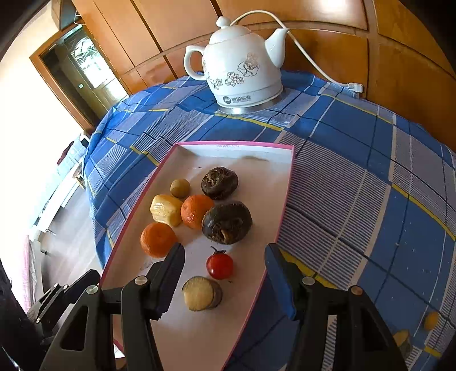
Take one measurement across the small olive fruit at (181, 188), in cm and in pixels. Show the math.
Physical size: about 2.7 cm
Endpoints: (170, 186), (190, 190)
Apparent size = sqrt((190 - 170)^2 + (190 - 186)^2) = 20 px
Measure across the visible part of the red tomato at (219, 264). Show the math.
Physical size: about 2.6 cm
Endpoints: (206, 260), (233, 268)
Apparent size = sqrt((233 - 206)^2 + (268 - 260)^2) = 28 px
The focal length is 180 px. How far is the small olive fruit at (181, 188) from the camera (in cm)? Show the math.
Depth = focal length * physical size / apparent size = 180 * 2.7 / 20 = 24.3 cm
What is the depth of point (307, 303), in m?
0.060
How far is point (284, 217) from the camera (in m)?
0.178
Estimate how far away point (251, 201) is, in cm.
19.8
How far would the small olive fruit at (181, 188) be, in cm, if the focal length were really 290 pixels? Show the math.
Depth = focal length * physical size / apparent size = 290 * 2.7 / 20 = 39.1 cm
